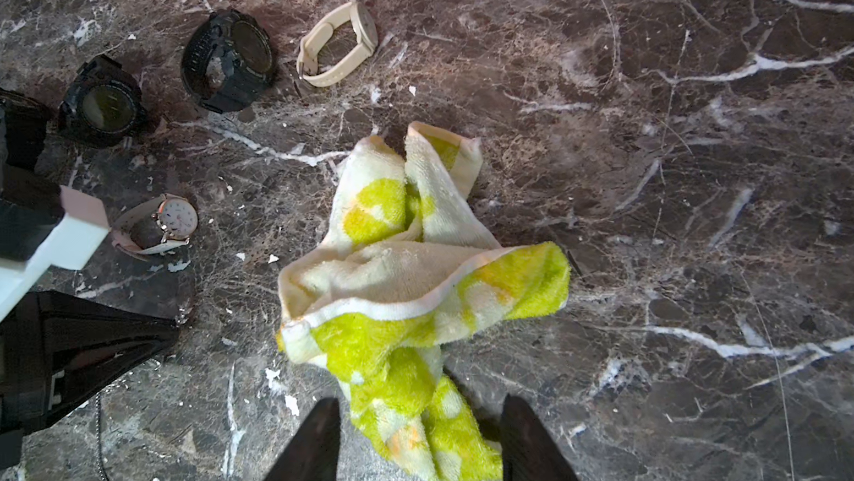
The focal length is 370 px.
Printing this photo line by line beginning at the top, would the white-strapped watch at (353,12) start printing later than the white dial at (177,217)?
=> No.
To make the white-strapped watch bump the white dial by a sideways shove, should the shove go rightward or leftward, as the camera sees it?
=> Leftward.
If this photo were flipped top-to-bottom, which side of the white-strapped watch would the white dial be on: left or right?
=> Left.
In a y-up frame laid over the photo, is the y component of the offset vector from the white-strapped watch toward the white dial negative or positive?
=> Negative.
